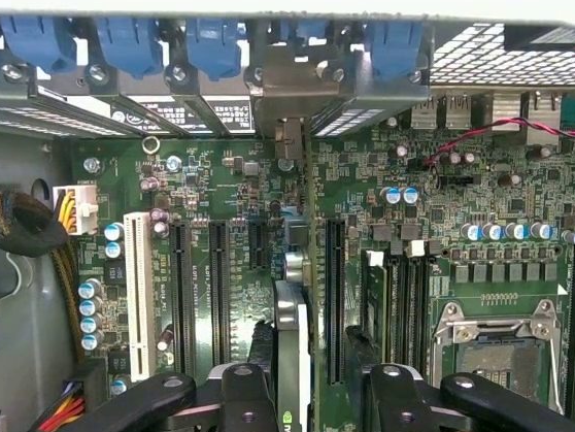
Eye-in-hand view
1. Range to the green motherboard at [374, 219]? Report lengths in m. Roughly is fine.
0.22 metres
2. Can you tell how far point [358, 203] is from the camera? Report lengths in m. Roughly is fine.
0.22 metres
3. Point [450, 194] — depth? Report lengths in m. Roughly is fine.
0.22 metres
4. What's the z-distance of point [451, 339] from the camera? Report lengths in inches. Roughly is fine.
9 inches
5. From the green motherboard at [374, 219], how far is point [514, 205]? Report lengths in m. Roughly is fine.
0.08 metres
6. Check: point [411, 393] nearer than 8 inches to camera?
Yes
